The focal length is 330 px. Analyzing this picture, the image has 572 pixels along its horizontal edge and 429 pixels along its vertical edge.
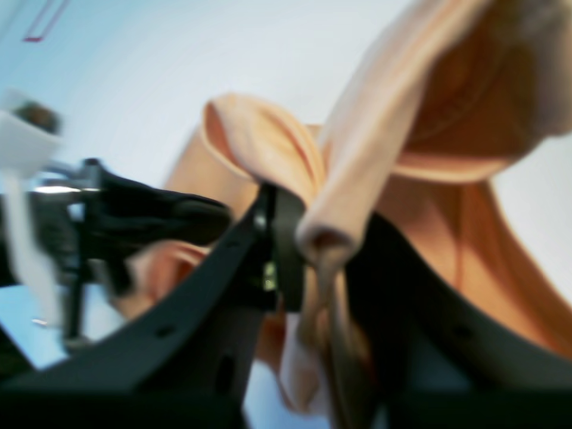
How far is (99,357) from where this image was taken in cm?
5.5

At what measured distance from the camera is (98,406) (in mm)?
40

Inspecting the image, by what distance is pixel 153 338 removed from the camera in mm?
59

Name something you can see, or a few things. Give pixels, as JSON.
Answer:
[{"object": "shirt", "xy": [361, 142]}]

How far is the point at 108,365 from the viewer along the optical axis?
0.172 feet
